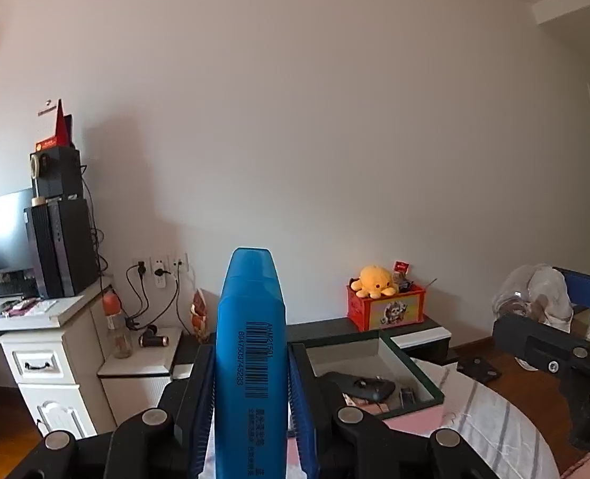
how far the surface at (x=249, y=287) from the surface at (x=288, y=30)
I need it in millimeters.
1620 millimeters.

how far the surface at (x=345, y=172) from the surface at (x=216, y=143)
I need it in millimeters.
594 millimeters.

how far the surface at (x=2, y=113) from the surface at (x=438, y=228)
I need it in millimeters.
2395 millimeters.

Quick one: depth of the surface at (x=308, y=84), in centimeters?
141.0 centimeters.

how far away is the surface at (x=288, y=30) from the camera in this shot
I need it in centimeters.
136.0 centimeters.

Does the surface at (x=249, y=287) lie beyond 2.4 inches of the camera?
Yep.

